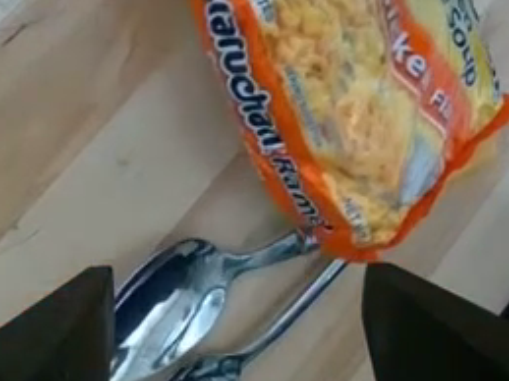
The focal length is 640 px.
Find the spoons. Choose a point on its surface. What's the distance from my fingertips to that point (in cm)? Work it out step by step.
Where the fingertips would meet: pixel (243, 289), depth: about 11.0 cm
Spoons: pixel (179, 350), depth: about 20.7 cm
Ahead = object depth - fingertip depth = 20.7 - 11.0 = 9.7 cm
Right of the fingertips: about -1.2 cm
Down from the fingertips: about 3.7 cm
Total distance = sqrt(ahead^2 + right^2 + down^2) = sqrt(9.7^2 + (-1.2)^2 + 3.7^2) = 10.5 cm
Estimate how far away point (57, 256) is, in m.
0.199
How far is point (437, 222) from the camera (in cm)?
28.2
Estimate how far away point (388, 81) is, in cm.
19.7
